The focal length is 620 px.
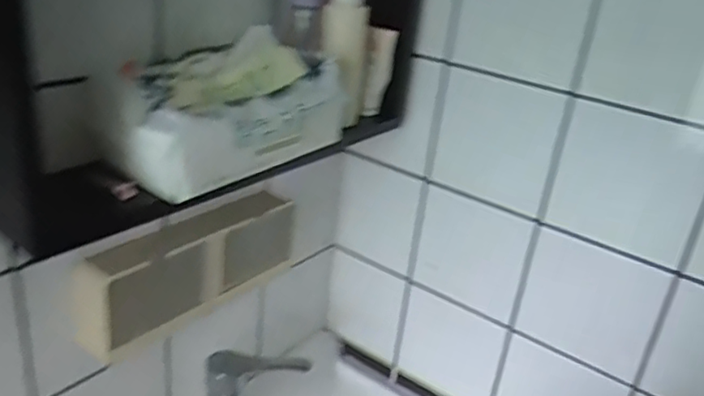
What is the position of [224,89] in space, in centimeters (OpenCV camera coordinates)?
(-11.6, -9.8, 56.1)

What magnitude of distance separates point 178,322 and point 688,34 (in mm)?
705

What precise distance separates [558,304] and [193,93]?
18.45 inches

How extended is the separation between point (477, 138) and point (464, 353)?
0.969 ft

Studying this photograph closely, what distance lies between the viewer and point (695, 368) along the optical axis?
642 millimetres

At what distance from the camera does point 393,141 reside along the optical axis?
30.59 inches

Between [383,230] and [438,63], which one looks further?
[383,230]

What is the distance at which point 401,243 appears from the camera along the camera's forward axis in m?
0.83

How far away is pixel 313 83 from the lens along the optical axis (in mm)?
567

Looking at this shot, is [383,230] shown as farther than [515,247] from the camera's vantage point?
Yes

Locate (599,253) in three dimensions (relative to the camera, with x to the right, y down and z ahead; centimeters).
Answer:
(26.5, 5.9, 66.4)

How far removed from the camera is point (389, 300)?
873 mm

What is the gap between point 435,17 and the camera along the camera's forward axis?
71.7 centimetres

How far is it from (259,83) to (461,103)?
0.790ft

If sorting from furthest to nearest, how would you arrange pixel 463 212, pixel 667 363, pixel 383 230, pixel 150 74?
pixel 383 230 > pixel 463 212 > pixel 667 363 > pixel 150 74

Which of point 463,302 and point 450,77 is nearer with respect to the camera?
point 450,77

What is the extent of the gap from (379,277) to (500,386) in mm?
214

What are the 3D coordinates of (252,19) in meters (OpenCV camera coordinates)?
(-0.103, -0.186, 0.644)

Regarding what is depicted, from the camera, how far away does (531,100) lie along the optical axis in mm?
652

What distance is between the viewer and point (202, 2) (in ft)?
2.18

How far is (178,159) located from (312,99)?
141 millimetres

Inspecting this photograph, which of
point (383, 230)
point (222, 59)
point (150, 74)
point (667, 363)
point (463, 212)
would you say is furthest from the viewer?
point (383, 230)

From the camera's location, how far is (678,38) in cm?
79.0
